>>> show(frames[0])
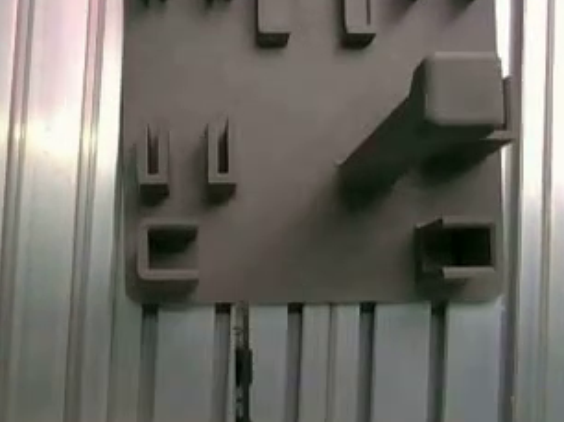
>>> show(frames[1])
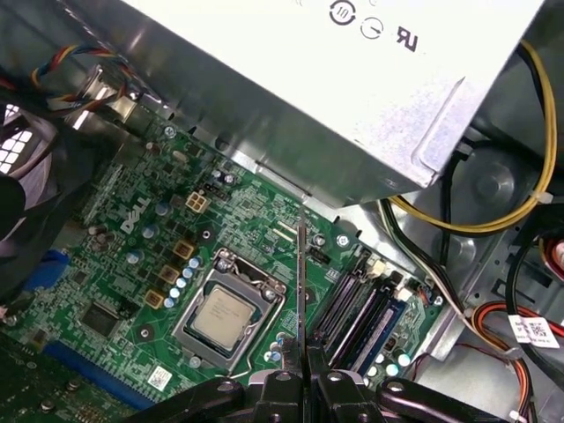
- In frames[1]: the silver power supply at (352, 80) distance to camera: 8.6 centimeters
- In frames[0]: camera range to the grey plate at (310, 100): 41.4 centimeters
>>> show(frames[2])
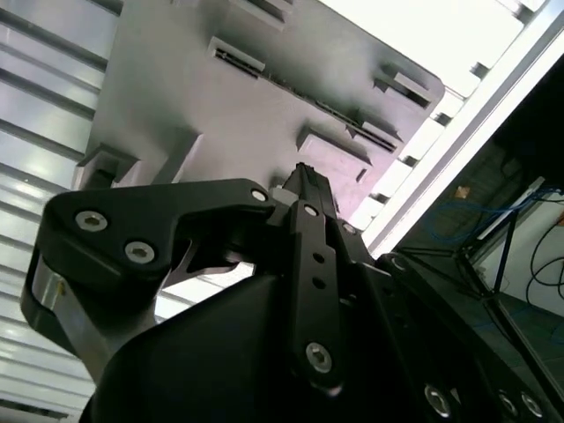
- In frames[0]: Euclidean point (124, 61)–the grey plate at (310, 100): 10.3 centimeters
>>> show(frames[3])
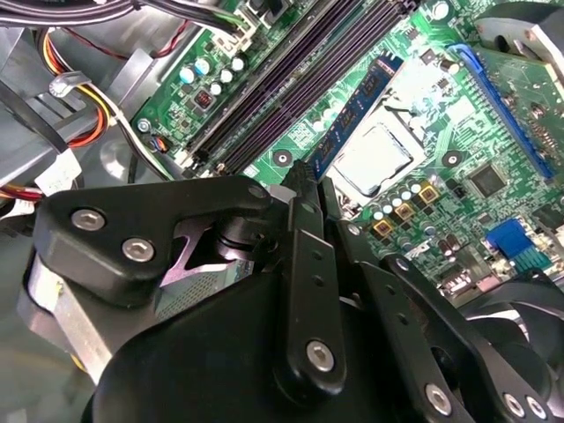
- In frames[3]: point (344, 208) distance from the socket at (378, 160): 3.9 centimeters
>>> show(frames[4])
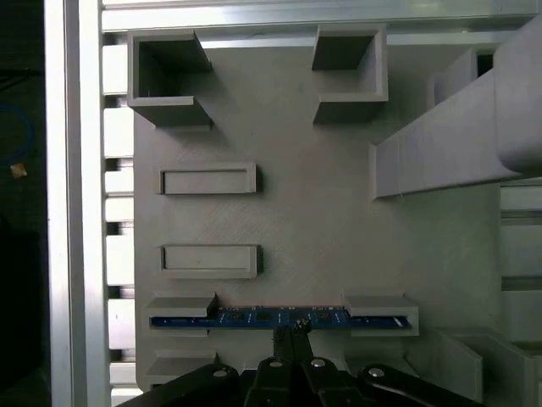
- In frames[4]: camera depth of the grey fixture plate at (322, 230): 19.8 centimeters
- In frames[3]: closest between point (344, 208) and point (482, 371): point (482, 371)
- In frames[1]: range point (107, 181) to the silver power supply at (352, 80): 19.5 centimeters
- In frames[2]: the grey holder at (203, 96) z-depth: 24.8 centimeters
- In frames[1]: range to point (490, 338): 20.7 centimeters
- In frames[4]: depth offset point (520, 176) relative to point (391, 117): -11.5 centimeters
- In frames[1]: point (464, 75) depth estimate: 8.5 centimeters
